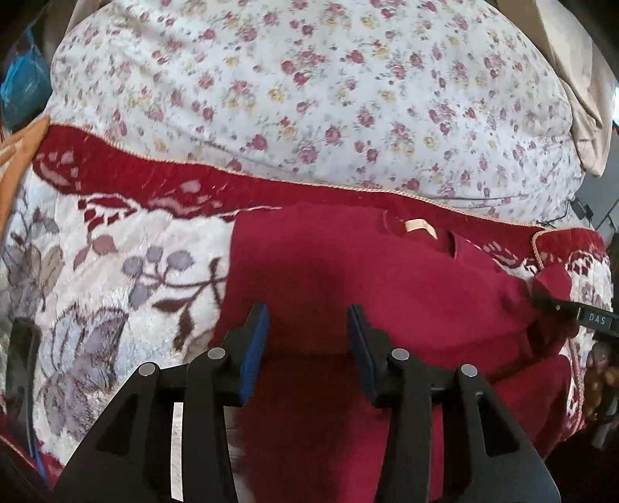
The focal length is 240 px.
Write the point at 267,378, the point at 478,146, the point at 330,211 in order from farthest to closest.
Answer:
the point at 478,146 → the point at 330,211 → the point at 267,378

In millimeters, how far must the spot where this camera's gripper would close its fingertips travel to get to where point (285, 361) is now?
43

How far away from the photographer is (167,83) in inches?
10.37

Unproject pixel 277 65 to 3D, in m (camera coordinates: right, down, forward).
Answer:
(-0.044, -0.286, 0.278)

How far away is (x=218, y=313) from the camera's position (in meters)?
0.175

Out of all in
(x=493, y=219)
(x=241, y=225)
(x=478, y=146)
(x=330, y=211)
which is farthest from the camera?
(x=493, y=219)

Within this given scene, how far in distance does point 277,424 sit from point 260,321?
82 mm

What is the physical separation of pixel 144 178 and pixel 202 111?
0.443ft

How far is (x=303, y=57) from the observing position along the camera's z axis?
0.271m

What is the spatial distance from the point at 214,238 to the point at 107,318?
132 mm

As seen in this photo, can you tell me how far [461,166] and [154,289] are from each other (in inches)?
19.12

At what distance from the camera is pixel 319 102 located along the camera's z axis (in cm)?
30.0

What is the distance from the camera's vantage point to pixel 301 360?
14.8 centimetres

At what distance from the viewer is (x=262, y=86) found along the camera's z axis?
11.34 inches

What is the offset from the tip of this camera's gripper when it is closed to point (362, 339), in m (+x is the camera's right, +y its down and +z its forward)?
(0.023, 0.000, -0.041)

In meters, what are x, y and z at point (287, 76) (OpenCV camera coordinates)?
(-0.028, -0.264, 0.285)

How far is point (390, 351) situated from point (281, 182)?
0.307 meters

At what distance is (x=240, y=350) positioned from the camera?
80 mm

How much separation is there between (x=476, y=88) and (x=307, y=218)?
0.448 metres

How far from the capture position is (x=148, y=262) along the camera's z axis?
0.190 meters

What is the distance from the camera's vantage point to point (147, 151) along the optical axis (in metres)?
0.308

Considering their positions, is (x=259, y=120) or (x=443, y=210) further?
(x=443, y=210)

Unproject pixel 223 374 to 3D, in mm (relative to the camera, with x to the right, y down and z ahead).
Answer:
(-28, 41, 69)

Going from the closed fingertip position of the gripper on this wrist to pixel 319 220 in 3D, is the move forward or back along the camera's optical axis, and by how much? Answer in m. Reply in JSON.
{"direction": "forward", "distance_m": 0.116}

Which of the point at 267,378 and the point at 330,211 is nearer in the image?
the point at 267,378

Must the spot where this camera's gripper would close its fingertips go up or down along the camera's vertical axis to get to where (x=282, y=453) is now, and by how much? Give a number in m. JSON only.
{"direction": "down", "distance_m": 0.092}
